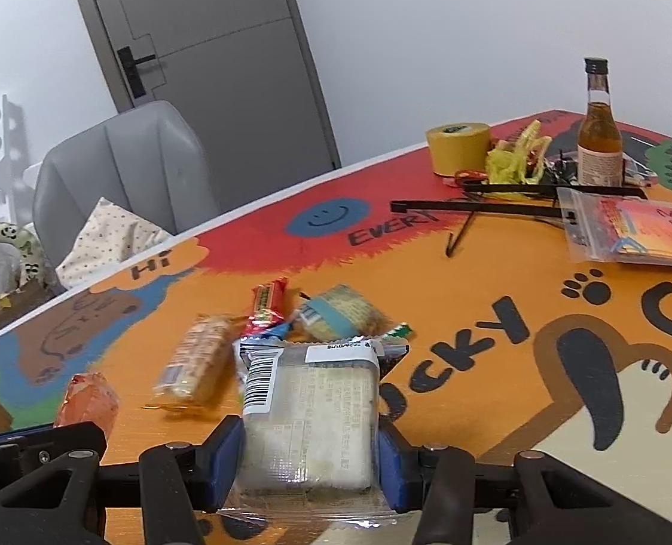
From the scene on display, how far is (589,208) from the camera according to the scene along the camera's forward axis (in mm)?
350

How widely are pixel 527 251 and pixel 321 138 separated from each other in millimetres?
1802

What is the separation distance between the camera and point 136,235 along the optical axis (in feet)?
3.176

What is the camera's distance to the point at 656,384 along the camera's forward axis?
209 mm

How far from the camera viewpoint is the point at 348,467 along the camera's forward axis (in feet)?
0.383

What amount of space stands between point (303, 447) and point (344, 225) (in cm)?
35.3

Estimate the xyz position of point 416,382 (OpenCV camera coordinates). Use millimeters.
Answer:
(49, 66, 261)

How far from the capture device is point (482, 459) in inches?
8.05

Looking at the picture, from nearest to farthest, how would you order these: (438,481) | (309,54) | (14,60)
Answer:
(438,481) < (14,60) < (309,54)

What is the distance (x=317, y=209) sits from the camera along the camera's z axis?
519mm

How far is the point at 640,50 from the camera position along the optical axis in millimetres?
534

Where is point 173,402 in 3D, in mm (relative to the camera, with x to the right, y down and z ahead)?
(-106, 83, 269)

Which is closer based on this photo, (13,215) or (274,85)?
(13,215)

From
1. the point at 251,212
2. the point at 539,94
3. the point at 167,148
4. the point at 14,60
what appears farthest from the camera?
the point at 14,60

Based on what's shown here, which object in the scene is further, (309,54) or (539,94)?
(309,54)

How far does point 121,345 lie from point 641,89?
82.4 cm

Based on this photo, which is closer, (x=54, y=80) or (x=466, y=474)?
(x=466, y=474)

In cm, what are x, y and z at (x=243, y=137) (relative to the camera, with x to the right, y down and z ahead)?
(-39.6, -60.0, 188.3)

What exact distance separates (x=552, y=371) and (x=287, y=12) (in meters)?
1.937

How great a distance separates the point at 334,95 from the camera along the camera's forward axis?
5.936 feet

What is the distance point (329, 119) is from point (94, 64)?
1065mm

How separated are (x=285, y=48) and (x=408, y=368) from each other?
1.861 meters

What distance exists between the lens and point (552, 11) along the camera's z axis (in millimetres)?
664
